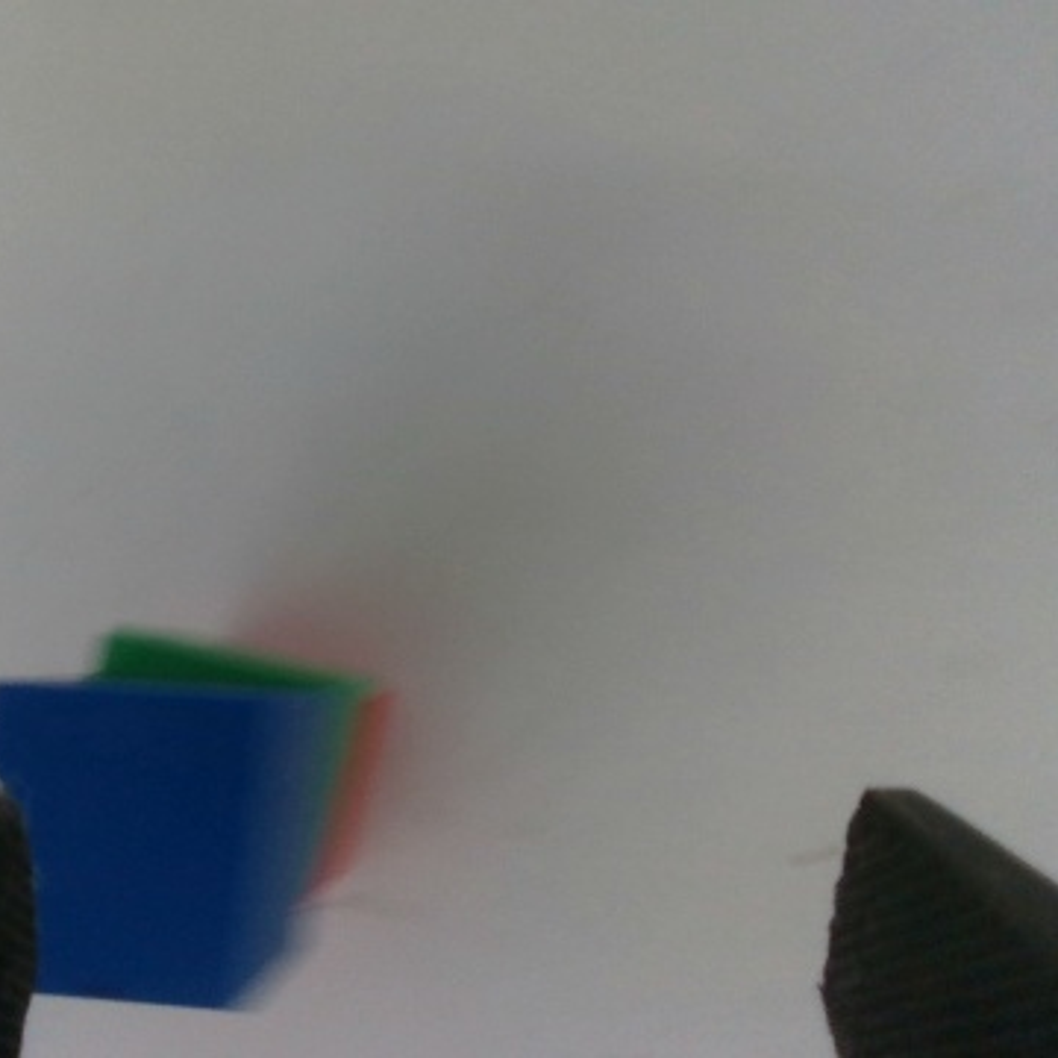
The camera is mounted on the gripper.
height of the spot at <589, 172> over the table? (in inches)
0.0 inches.
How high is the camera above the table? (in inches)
14.4 inches.
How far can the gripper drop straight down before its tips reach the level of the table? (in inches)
9.6 inches.
